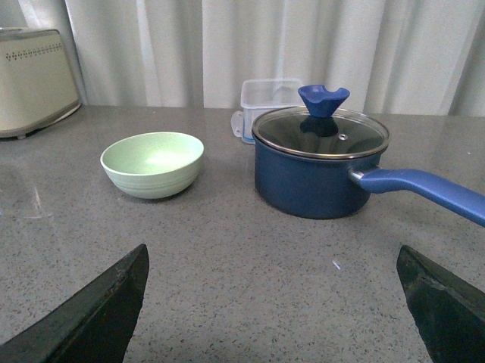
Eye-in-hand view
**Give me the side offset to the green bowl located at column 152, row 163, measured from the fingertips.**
145mm to the left

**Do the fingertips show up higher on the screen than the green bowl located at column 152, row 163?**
no

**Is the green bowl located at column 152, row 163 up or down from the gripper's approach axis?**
down

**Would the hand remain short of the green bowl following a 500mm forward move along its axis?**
no

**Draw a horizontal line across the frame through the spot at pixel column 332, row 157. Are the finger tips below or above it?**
below

